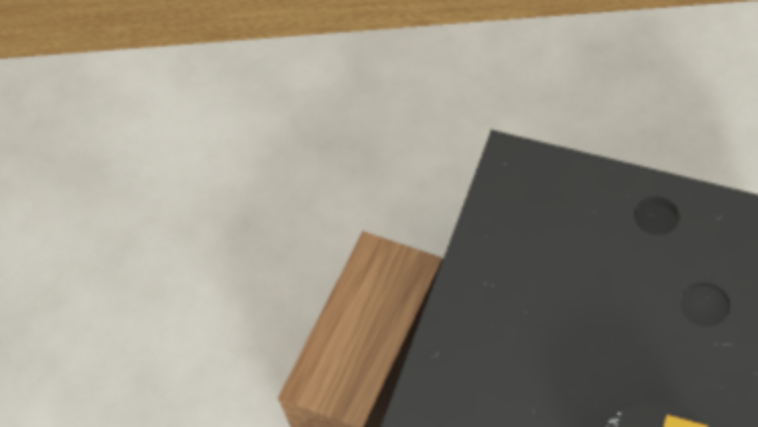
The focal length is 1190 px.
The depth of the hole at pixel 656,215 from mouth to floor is 0.6 cm.
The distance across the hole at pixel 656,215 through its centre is 1.9 cm.
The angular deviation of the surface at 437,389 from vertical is 90°.
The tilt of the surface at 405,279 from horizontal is 0°.
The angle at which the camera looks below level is 58°.
